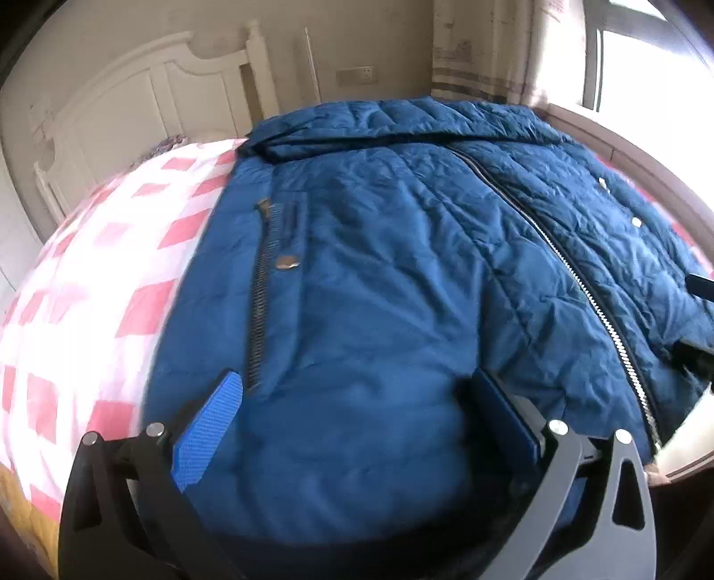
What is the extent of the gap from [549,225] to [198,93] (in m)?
1.26

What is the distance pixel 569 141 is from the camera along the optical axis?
0.28m

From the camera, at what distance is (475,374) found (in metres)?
0.10

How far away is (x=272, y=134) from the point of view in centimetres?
28.9

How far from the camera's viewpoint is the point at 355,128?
0.28 m

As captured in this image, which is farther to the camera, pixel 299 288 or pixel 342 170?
pixel 342 170

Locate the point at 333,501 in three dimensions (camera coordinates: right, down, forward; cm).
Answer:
(-0.9, 7.7, 8.1)

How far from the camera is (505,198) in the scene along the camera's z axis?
0.610 feet

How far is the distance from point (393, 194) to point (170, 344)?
0.19 m

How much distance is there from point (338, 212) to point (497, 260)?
0.11 m

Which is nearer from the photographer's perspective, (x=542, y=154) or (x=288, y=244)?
(x=288, y=244)

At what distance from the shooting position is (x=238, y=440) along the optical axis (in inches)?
3.91

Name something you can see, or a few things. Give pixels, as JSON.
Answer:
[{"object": "bedspread", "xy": [103, 277]}]

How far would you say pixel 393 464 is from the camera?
0.09 metres

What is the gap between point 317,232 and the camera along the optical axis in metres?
0.18

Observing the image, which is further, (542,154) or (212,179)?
(212,179)

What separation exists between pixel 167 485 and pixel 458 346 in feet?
0.40

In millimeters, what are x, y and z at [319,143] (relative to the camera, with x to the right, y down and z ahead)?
(-44, -177, 287)
